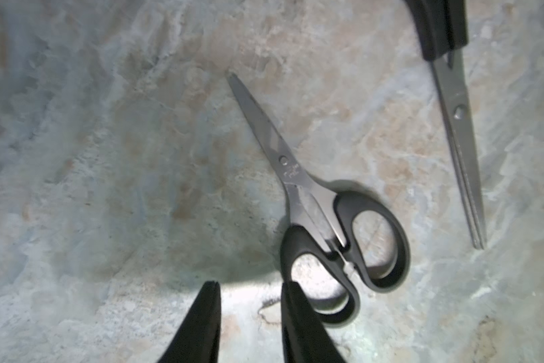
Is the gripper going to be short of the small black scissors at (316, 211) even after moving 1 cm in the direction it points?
Yes
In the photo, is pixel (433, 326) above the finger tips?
No
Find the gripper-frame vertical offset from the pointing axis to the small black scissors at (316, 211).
Up 2.2 cm
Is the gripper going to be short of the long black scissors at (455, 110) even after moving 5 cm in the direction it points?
No
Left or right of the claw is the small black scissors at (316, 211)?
right
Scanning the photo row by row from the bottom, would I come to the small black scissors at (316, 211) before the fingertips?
No
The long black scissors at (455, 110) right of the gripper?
Yes
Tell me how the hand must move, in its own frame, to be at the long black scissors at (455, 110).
Right 9.3 cm, up 6.3 cm and forward 4.0 cm
